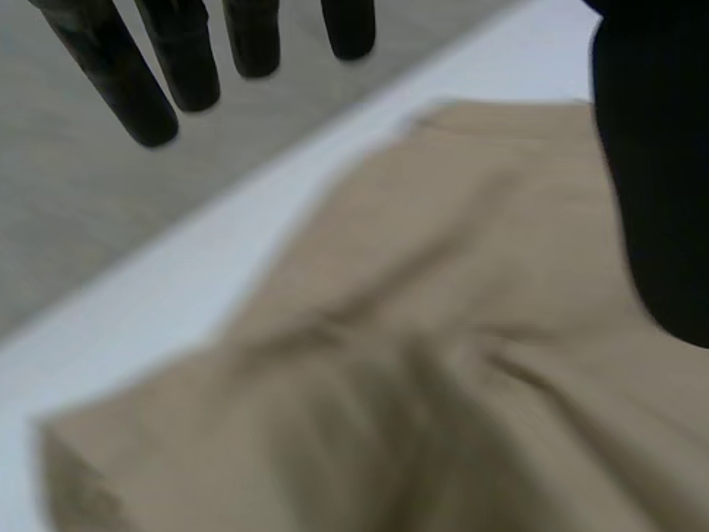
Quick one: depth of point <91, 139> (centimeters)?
Point <91, 139> sits about 63.5 cm away.
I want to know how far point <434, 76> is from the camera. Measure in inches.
28.4 in.
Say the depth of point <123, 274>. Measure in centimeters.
That's 68.5 cm.
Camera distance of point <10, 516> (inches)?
Looks like 17.4 in.
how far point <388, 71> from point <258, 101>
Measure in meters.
Best guess: 0.174 m.
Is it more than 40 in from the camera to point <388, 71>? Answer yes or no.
No
